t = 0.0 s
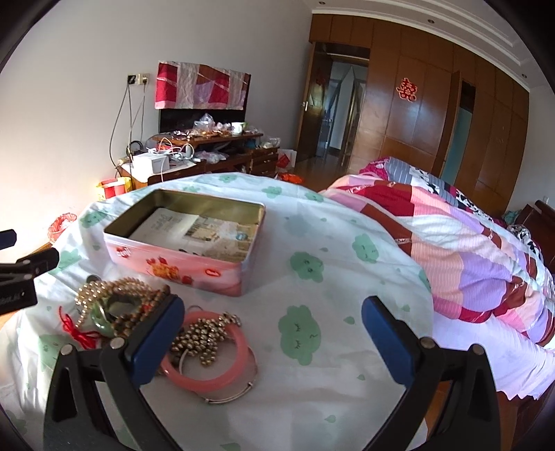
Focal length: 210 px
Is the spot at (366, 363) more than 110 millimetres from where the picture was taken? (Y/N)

Y

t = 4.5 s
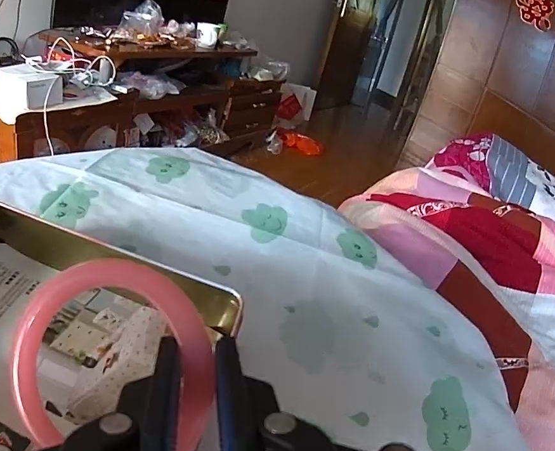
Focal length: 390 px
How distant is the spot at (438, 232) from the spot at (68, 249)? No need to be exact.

It's about 522 millimetres.

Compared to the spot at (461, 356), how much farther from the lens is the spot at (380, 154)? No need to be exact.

The spot at (380, 154) is farther by 2663 millimetres.

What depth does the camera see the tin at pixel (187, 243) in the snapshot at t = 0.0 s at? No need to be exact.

Roughly 291 millimetres.

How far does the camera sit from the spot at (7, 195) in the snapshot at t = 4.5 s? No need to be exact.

The spot at (7, 195) in the snapshot at t = 4.5 s sits about 285 millimetres away.

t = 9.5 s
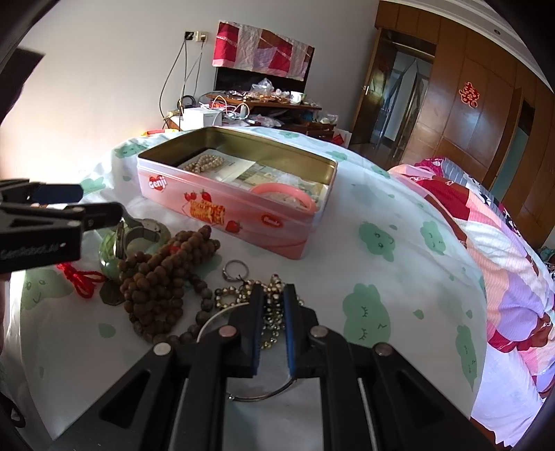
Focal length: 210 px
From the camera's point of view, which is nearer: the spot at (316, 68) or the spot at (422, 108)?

Closer: the spot at (316, 68)

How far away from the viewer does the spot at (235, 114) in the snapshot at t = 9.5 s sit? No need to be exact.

1164 millimetres, roughly.

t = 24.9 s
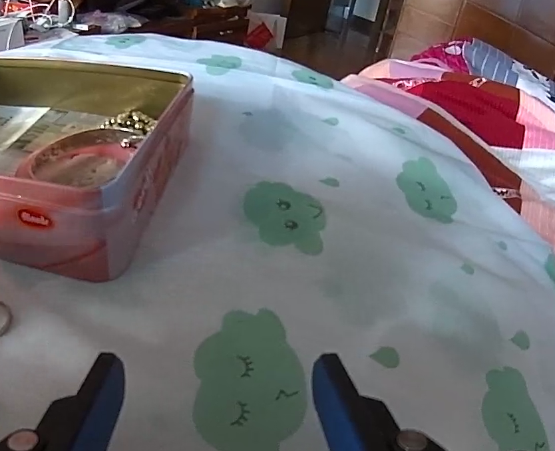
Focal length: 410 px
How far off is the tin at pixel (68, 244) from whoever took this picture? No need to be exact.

Somewhere near 150 millimetres.

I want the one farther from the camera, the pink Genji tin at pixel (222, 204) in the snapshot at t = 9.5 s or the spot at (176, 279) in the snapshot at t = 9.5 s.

The pink Genji tin at pixel (222, 204) in the snapshot at t = 9.5 s is further.

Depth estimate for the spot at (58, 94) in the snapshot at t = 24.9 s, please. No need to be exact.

It's roughly 263 millimetres from the lens.

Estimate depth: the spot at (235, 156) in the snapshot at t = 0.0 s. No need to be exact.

The depth is 1656 millimetres.

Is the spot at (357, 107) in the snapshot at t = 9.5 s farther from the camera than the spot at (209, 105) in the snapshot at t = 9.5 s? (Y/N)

Y

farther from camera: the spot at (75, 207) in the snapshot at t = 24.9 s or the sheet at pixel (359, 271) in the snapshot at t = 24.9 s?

It would be the sheet at pixel (359, 271) in the snapshot at t = 24.9 s.

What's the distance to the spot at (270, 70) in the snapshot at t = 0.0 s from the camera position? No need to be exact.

1901 millimetres, roughly.

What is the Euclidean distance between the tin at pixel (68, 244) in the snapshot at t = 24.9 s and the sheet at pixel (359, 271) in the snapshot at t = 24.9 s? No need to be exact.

About 138 millimetres apart.

